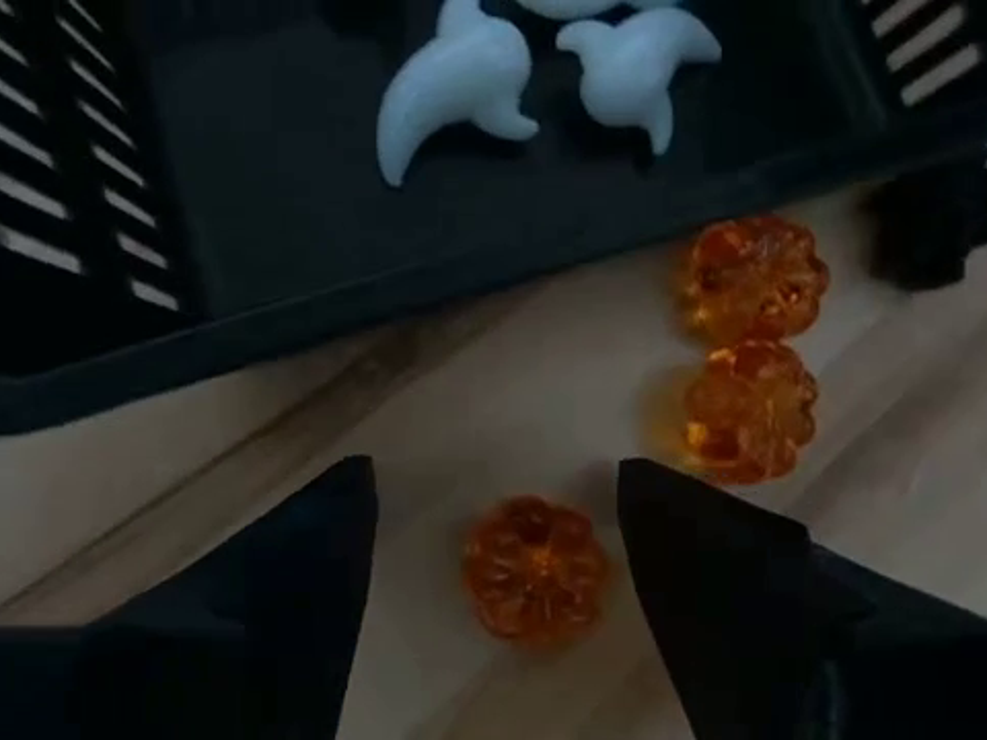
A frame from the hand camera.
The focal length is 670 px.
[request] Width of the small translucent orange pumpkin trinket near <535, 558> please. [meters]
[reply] 0.023
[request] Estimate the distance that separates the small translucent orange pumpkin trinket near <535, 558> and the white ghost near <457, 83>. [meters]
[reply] 0.076
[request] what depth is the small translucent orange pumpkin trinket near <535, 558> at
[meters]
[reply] 0.107
